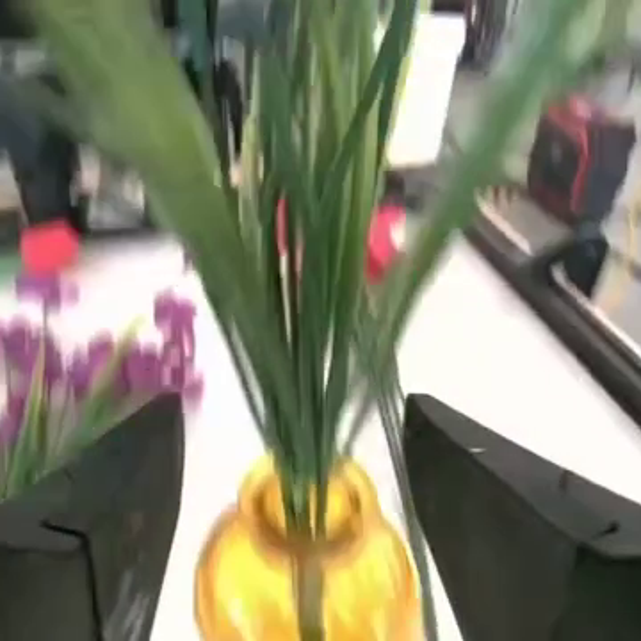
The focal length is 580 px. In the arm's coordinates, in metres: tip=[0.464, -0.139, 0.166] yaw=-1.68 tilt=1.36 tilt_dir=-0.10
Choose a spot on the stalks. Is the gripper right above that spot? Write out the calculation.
Stalks: at (292, 357)
Spot straight below the gripper: (292, 586)
Gap right in the picture ≈ -0.001 m
Gap up in the picture ≈ 0.010 m
Picture right, in the arm's axes = (cos(yaw), sin(yaw)) = (cos(-1.68), sin(-1.68)) = (-0.109, -0.994)
Picture up, in the arm's axes = (-sin(yaw), cos(yaw)) = (0.994, -0.109)
Move = gap right × picture right + gap up × picture up = -0.001 × (-0.109, -0.994) + 0.010 × (0.994, -0.109) = (0.010, 0.000) m
New position = tip + move = (0.464, -0.139) + (0.010, 0.000) = (0.474, -0.139) m
Distance to move = √(0.010² + 0.000²) = 0.010 m
Lined up (within 0.02 m)? 0.010 < 0.02, so yes
